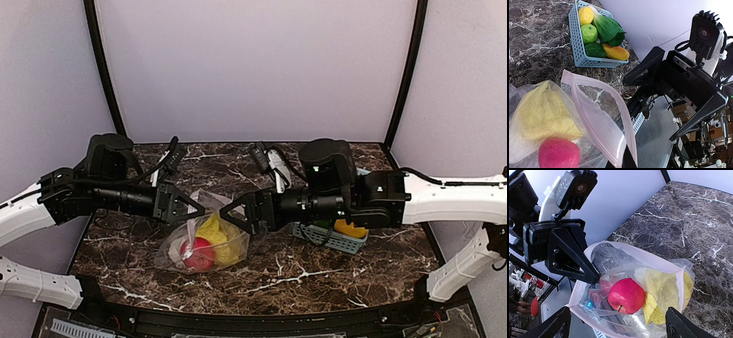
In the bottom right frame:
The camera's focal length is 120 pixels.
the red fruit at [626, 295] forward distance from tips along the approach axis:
9.9 cm.
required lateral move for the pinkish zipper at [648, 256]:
Right.
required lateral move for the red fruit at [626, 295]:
Right.
